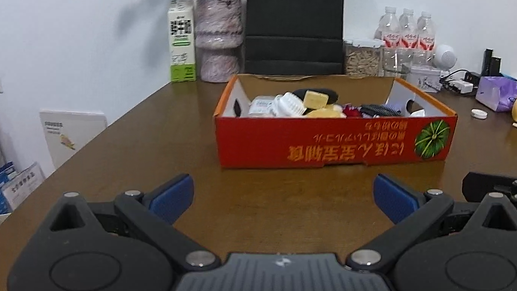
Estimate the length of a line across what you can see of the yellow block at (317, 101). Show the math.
Physical span ≈ 3.4 cm
Opposite edges: (303, 98), (326, 104)
Span in pixels = √((326 − 303)² + (104 − 98)²) = 24 px
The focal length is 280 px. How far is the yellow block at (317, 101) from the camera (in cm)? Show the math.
Depth = focal length × physical span / span in pixels = 280 × 3.4 / 24 = 39.7 cm
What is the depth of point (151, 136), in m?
0.439
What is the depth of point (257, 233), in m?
0.251
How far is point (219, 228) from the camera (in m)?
0.254
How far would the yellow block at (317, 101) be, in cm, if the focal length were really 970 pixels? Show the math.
Depth = focal length × physical span / span in pixels = 970 × 3.4 / 24 = 137.4 cm
